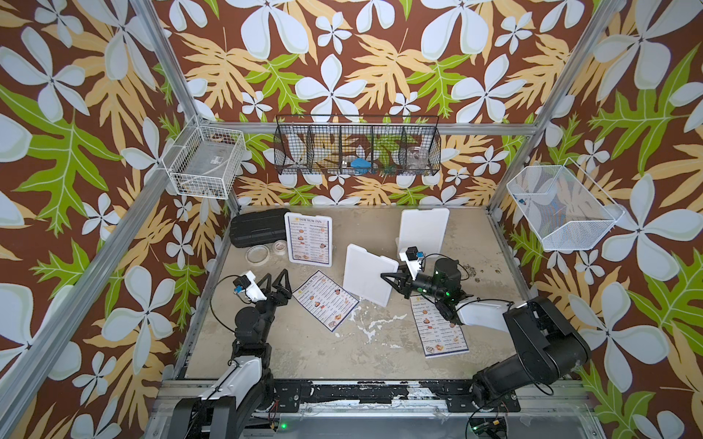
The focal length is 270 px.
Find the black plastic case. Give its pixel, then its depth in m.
(248, 229), 1.068 m
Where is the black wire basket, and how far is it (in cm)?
(322, 144), 101.1 cm
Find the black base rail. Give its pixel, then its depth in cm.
(285, 396), 75.4 cm
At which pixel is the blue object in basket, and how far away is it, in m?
(360, 165), 0.958 m
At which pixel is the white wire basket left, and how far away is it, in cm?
(203, 161), 86.4 cm
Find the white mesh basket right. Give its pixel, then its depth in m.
(564, 209), 0.841 m
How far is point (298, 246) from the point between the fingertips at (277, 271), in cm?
18.5
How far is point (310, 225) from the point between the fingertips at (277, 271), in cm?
20.1
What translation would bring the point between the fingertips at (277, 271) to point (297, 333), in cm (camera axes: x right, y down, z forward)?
5.0, 21.0, 5.8
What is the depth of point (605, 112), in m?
0.710
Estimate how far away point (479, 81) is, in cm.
84.2
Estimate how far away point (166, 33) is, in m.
0.749
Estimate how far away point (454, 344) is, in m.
0.852
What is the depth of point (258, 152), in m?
1.048
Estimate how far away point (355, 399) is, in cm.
76.4
